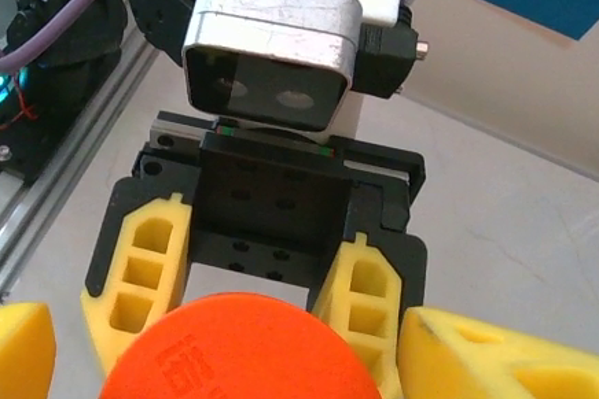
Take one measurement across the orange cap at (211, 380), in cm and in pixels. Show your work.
Real size ≈ 4.3 cm
Edges: (107, 380), (373, 380)
Size in the image = 373 - 107 = 266 px
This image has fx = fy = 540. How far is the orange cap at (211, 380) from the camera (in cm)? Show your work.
Distance from the camera = focal length · real size / size in the image = 540 · 4.3 / 266 = 8.7 cm
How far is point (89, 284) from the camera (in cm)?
15.5
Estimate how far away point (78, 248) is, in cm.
44.5
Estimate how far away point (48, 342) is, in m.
0.092
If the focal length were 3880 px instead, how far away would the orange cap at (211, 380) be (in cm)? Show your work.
Distance from the camera = focal length · real size / size in the image = 3880 · 4.3 / 266 = 62.7 cm
